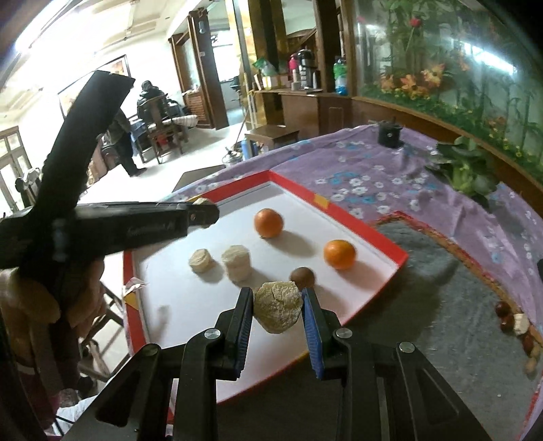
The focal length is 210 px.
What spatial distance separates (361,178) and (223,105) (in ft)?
12.342

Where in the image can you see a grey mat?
[457,288]

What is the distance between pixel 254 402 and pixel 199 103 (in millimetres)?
4337

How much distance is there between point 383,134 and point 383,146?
33 millimetres

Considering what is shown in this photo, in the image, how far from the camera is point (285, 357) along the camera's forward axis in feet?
0.496

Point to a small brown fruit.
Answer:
(303, 276)

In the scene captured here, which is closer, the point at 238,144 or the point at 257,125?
the point at 257,125

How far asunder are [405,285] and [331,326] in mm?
155

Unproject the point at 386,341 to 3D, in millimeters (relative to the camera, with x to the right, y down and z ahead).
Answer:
(102, 90, 153)

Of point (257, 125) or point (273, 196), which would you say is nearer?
point (273, 196)

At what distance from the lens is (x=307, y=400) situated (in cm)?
13.0

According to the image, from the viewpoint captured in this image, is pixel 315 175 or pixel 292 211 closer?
pixel 292 211

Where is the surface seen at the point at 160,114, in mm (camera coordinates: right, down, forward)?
(-1587, -1774, 2222)

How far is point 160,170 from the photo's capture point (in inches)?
94.26

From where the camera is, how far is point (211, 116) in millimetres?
3146

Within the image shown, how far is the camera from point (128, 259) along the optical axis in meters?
0.228

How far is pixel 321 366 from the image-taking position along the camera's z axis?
66 millimetres

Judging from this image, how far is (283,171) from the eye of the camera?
386 mm

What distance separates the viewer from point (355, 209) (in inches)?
11.31
